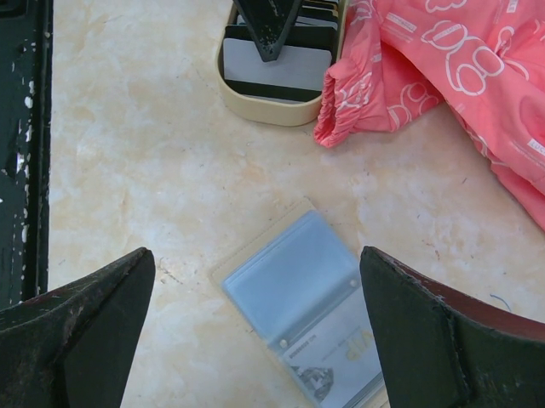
Determine the 3D coordinates of the printed card in the camera frame, defined as x right, y down, z forward, and express them in inches.
Answer: (1.6, 4.5, 10.6)
